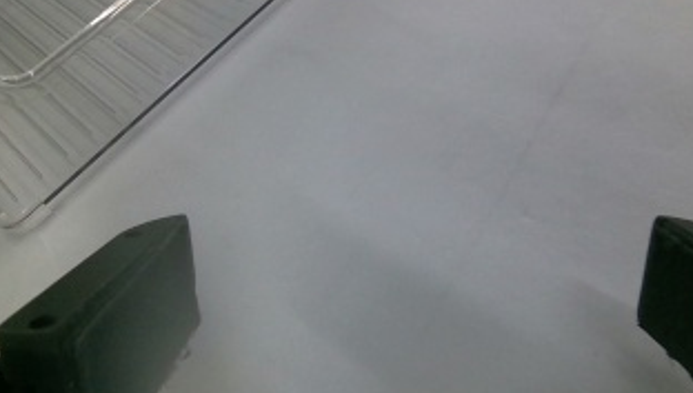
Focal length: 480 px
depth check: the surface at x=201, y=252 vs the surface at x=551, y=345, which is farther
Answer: the surface at x=201, y=252
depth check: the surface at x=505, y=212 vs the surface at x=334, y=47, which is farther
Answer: the surface at x=334, y=47
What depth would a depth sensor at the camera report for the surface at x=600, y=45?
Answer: 14.7 centimetres
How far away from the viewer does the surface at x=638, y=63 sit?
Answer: 14.1 centimetres
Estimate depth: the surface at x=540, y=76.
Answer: 14.7 centimetres
